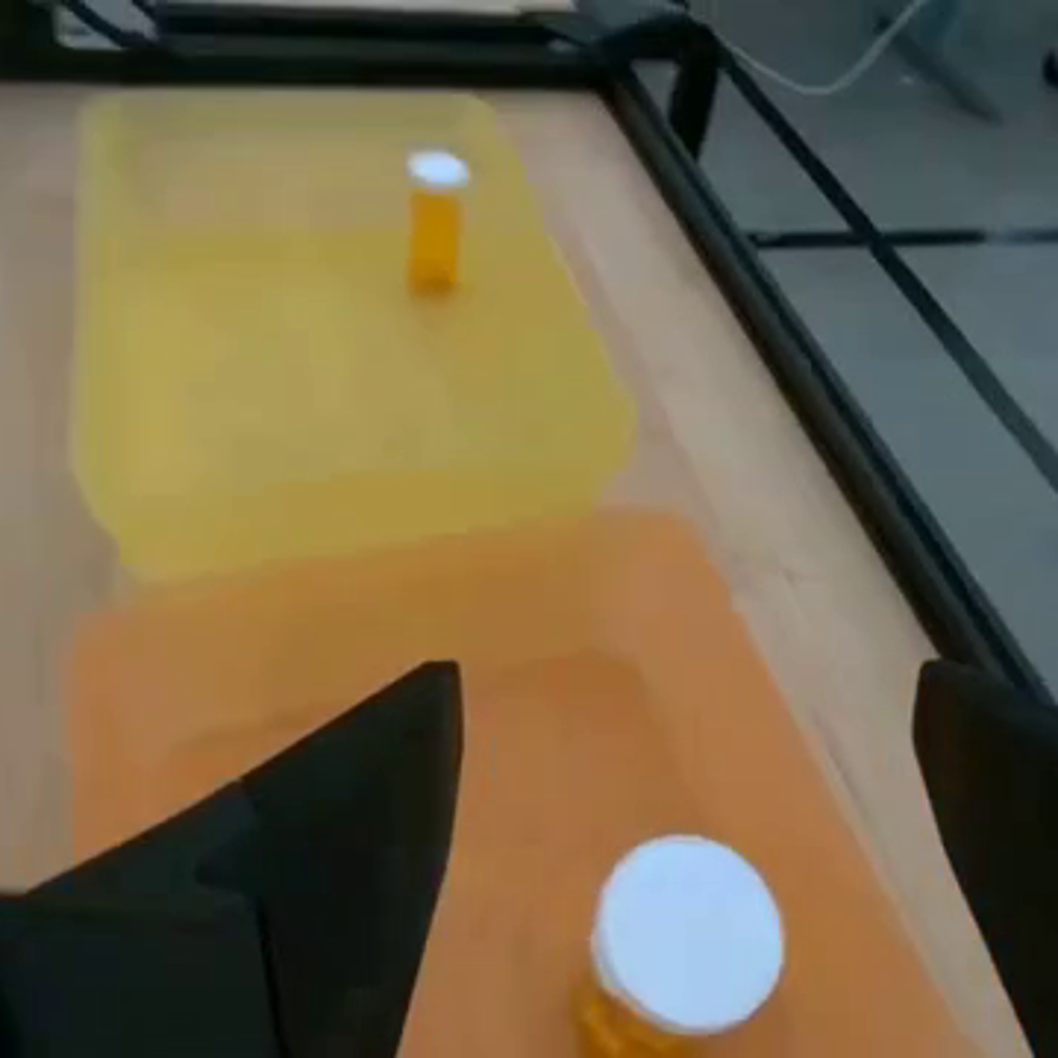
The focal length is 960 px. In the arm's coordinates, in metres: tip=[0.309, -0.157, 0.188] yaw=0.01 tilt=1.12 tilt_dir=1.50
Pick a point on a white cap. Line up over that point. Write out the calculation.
White cap: pixel (686, 938)
Where the gripper would land: below the image
Error right in the image ~ 0.031 m
Error up in the image ~ 0.022 m
Image right, in the arm's axes = (cos(yaw), sin(yaw)) = (cos(0.01), sin(0.01)) = (1.000, 0.010)
Image up, in the arm's axes = (-sin(yaw), cos(yaw)) = (-0.010, 1.000)
Move = error right * image right + error up * image up = 0.031 * (1.000, 0.010) + 0.022 * (-0.010, 1.000) = (0.031, 0.022) m
Target = tip + move = (0.309, -0.157) + (0.031, 0.022) = (0.340, -0.135) m
Length of the move = sqrt(0.031**2 + 0.022**2) = 0.038 m
Lined up before the move (within 0.02 m)? 0.038 >= 0.02, so no
